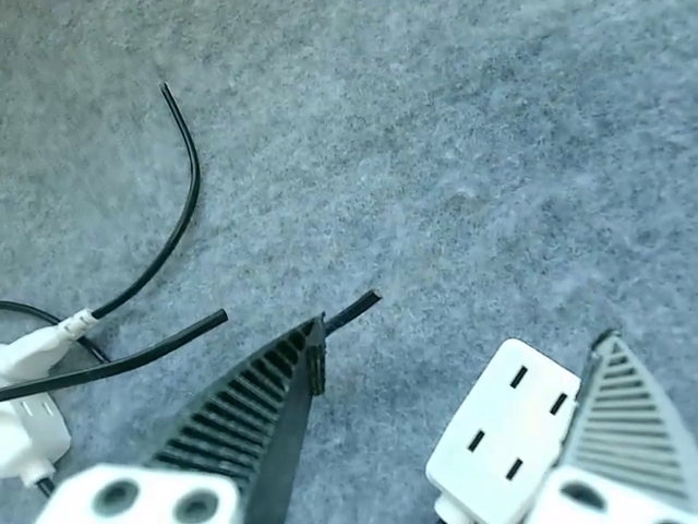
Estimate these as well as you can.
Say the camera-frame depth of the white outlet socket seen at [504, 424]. Somewhere near 14 centimeters.
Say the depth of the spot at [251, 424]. Somewhere near 9 centimeters.
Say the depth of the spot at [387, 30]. Somewhere near 21 centimeters.
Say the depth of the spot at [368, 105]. Somewhere near 20 centimeters.
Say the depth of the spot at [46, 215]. Somewhere near 24 centimeters.
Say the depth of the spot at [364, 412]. Somewhere near 17 centimeters.
